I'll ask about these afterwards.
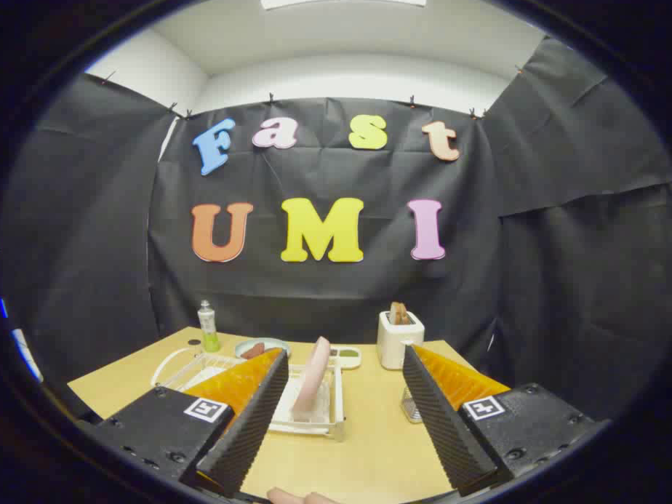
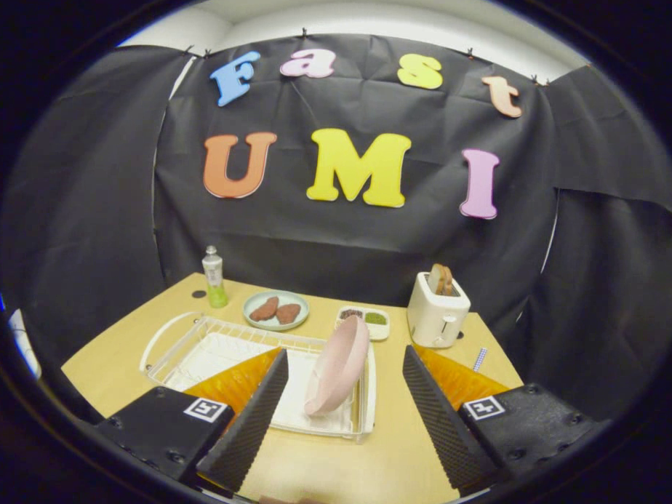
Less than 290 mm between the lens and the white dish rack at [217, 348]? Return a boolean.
False
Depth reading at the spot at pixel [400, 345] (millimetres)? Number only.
579
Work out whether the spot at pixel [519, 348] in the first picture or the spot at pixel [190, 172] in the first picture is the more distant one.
spot at pixel [190, 172] in the first picture
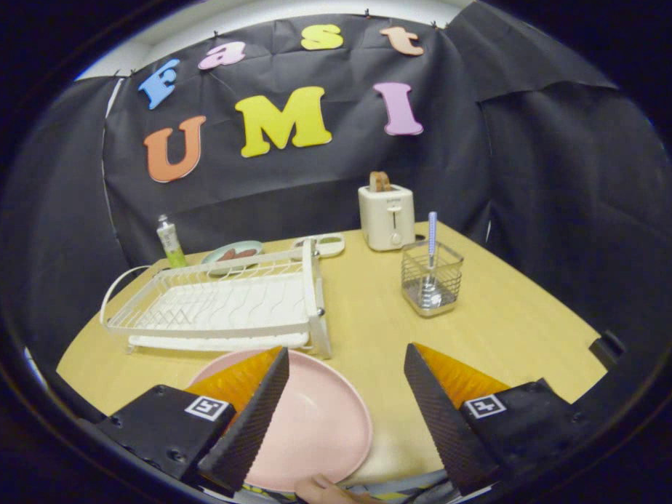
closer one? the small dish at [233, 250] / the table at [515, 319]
table
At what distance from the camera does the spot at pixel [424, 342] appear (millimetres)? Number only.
286
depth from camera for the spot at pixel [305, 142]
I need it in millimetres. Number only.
779
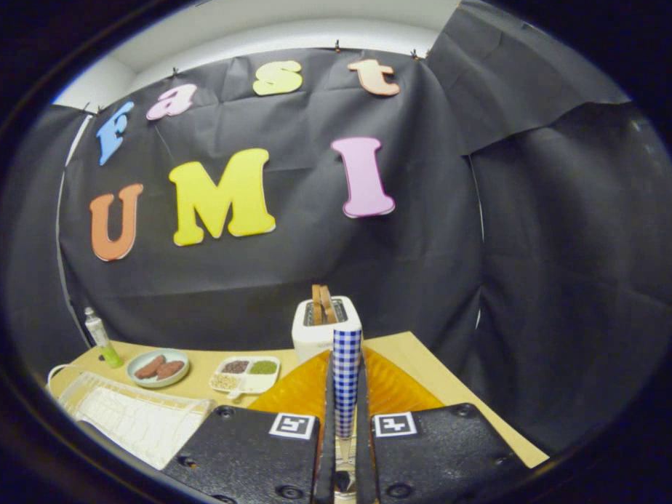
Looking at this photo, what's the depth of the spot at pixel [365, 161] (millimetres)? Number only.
690
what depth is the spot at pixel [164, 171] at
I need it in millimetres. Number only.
602
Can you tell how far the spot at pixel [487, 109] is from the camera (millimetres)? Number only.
500
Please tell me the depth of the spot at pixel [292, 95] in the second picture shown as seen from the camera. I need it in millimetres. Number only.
699
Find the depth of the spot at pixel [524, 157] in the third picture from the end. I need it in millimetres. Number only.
662
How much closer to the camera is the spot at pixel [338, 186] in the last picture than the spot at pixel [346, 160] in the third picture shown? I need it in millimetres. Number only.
125
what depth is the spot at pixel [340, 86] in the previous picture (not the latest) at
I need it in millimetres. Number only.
695
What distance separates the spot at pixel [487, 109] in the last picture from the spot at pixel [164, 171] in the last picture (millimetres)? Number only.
1122
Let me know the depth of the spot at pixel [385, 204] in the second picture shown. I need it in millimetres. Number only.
803
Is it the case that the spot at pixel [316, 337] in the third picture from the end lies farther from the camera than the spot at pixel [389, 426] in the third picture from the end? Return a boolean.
True
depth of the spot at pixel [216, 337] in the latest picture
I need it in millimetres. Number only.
652
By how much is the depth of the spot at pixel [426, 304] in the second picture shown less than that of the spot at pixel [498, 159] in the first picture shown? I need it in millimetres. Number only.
365
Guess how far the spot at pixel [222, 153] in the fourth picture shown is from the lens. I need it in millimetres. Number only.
637
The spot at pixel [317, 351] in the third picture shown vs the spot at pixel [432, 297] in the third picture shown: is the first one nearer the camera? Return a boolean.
True
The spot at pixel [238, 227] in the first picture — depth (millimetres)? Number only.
982
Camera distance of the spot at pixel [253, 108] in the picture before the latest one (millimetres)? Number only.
700
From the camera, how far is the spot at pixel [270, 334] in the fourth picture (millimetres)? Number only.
677
